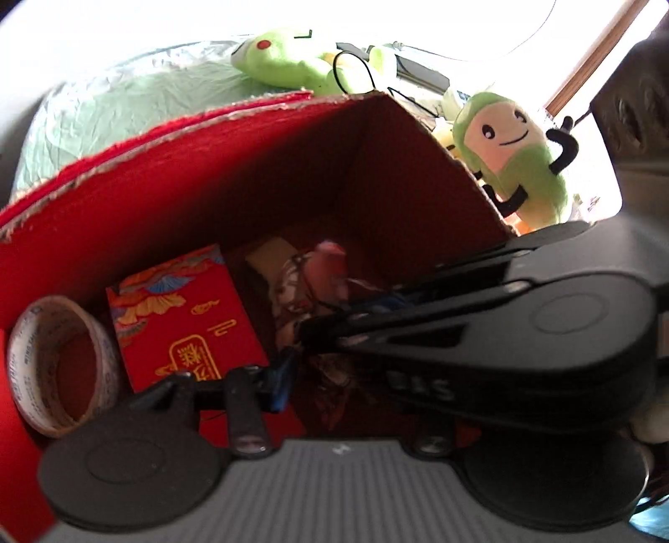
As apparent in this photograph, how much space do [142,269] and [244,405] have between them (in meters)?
0.144

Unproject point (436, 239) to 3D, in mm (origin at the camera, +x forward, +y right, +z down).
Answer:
(194, 59, -25)

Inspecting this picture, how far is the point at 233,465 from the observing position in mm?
50

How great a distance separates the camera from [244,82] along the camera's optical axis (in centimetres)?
32.9

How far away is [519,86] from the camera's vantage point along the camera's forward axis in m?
0.846

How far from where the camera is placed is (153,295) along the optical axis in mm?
160

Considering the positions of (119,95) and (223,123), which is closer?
(223,123)

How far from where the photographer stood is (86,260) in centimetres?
12.8

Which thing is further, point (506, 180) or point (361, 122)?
point (506, 180)

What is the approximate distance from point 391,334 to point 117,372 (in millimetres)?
154

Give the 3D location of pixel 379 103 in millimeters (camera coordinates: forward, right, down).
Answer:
(173, 22, -109)

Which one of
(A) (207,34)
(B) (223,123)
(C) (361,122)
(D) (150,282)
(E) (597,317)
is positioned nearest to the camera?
(E) (597,317)

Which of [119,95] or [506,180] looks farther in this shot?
[119,95]

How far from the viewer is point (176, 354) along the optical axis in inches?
5.92

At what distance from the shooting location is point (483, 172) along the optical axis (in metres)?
0.225

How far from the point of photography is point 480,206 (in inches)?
6.10

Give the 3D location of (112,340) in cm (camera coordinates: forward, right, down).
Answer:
(14.5, -13.9, 3.7)

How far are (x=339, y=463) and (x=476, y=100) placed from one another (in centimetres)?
26.7

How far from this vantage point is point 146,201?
0.430 feet

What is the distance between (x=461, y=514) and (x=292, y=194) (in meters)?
0.209

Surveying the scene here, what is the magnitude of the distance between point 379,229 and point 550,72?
1.222 m

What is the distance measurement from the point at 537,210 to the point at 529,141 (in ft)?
0.175

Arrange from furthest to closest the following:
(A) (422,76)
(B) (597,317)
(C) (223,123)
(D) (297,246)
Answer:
(A) (422,76) > (D) (297,246) > (C) (223,123) > (B) (597,317)
